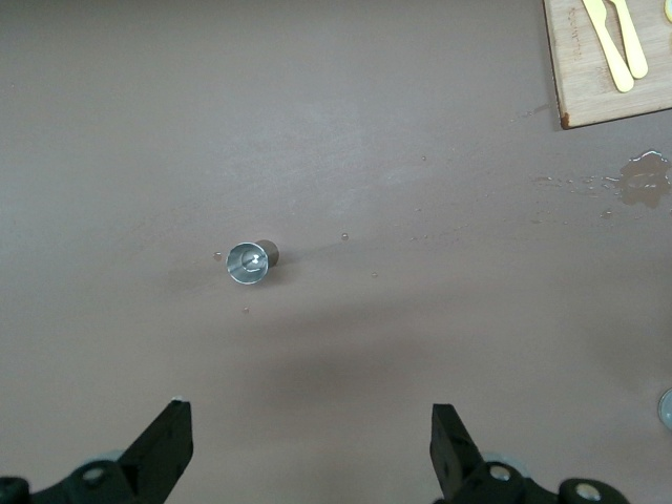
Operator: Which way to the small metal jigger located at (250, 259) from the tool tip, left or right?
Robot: Left
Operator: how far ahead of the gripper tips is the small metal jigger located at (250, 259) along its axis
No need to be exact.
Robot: 32 cm
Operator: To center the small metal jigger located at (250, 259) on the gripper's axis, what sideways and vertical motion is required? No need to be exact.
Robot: 10 cm to the left, 3 cm up
